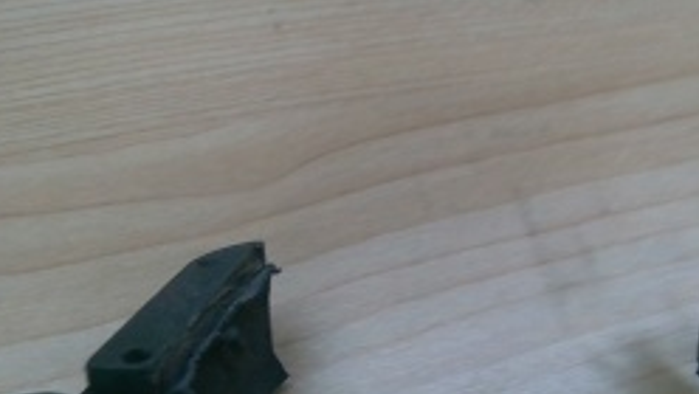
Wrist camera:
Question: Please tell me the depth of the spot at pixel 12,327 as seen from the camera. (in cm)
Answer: Somewhere near 11.1 cm.

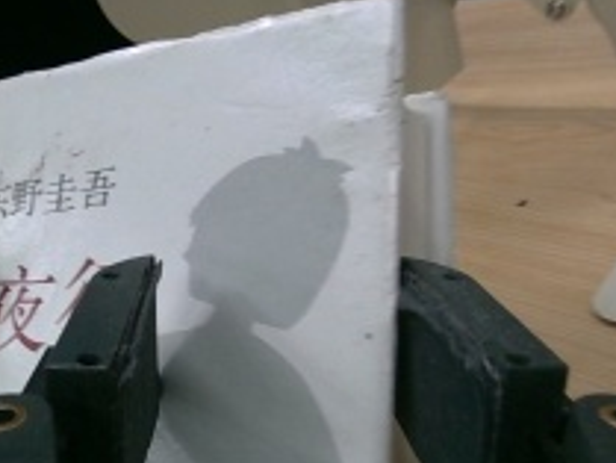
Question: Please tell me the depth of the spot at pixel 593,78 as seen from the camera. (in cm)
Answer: Somewhere near 35.7 cm.

